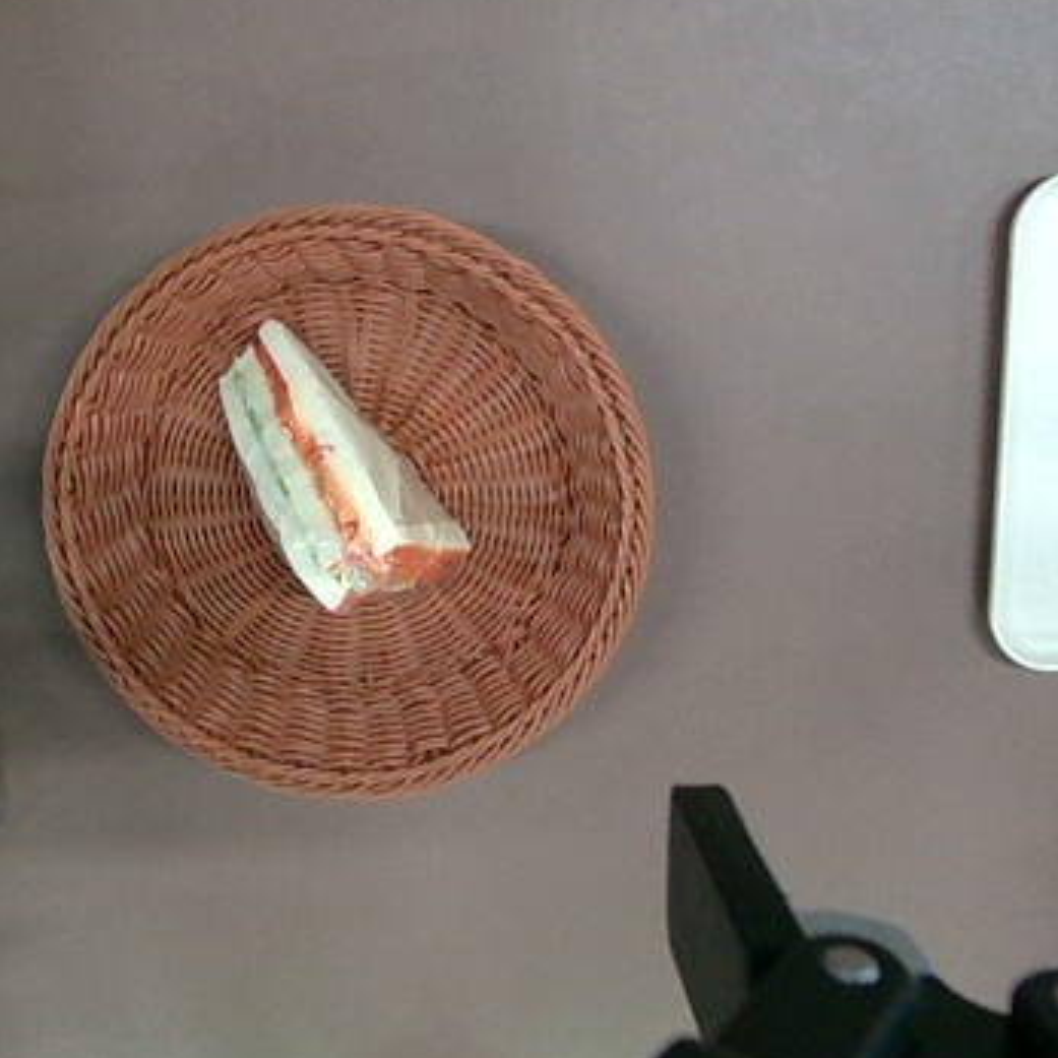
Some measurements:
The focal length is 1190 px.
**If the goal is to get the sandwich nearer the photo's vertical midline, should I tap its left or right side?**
left

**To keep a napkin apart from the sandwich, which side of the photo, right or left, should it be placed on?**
right

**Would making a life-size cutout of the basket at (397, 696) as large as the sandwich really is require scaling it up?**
no

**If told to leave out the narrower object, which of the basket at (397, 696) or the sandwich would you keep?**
the basket

